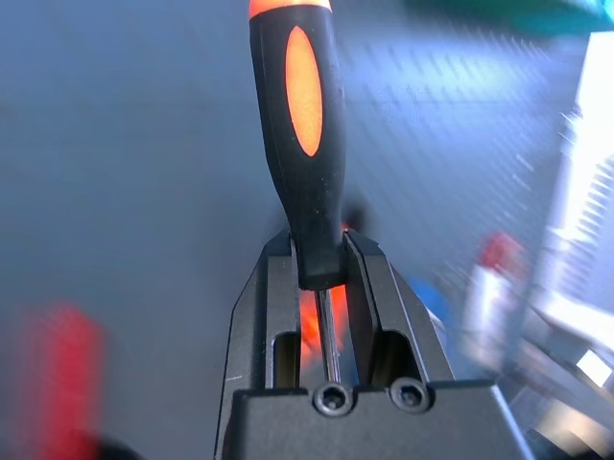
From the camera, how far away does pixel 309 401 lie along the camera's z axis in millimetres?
61

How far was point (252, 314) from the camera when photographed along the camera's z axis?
3.60 inches

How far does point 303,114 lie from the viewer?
0.110 m

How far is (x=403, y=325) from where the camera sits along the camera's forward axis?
0.087 m

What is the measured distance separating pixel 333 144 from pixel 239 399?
0.077 meters

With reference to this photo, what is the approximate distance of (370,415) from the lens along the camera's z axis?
5.9 cm

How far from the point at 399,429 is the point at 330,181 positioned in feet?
0.243

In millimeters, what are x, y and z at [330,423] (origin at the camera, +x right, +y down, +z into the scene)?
(4, 30, 58)

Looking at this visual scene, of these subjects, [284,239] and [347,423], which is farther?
[284,239]

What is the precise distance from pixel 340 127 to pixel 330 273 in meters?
0.045

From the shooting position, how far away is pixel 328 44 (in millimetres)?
109

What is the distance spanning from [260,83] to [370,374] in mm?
87

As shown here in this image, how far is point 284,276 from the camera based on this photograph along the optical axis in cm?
10.1

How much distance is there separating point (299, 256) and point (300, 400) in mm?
61

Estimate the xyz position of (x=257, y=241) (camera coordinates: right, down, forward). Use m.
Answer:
(-0.034, 0.006, 0.267)

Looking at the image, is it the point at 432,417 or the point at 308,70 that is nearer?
the point at 432,417

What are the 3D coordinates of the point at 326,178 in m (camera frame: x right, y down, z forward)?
(0.006, -0.016, 0.114)

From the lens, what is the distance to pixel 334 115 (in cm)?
11.2

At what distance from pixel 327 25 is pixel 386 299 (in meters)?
0.079

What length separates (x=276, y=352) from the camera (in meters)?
0.082

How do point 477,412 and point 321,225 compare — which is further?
point 321,225
